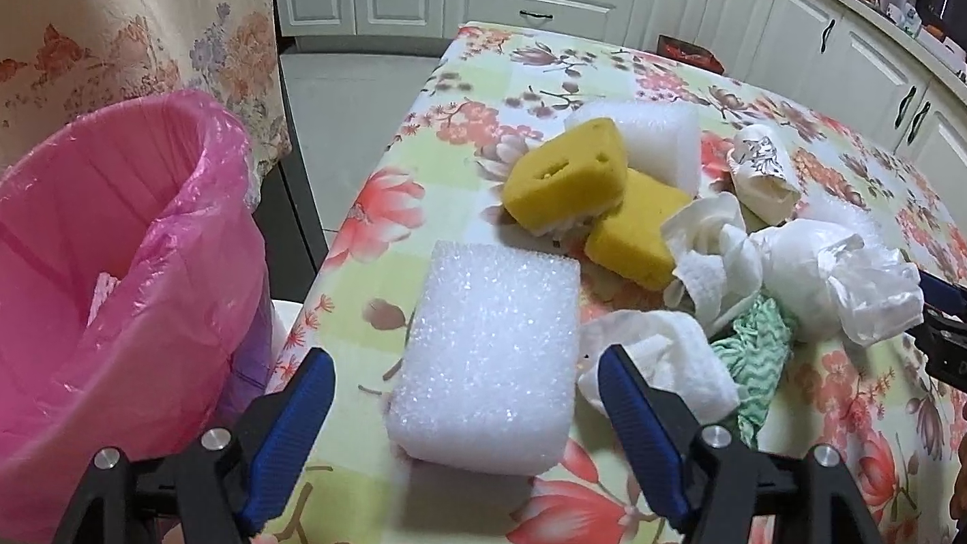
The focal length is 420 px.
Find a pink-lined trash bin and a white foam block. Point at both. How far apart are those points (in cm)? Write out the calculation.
Pink-lined trash bin: at (137, 193), depth ≈ 22.9 cm
White foam block: at (486, 386), depth ≈ 11.2 cm
Offset across the image ≈ 25.1 cm
Depth offset = 22.9 − 11.2 = 11.7 cm
Total distance = √(offset across the image² + depth offset²) = √(25.1² + 11.7²) = 27.7 cm
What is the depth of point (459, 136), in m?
0.285
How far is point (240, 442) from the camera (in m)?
0.070
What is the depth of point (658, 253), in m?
0.179
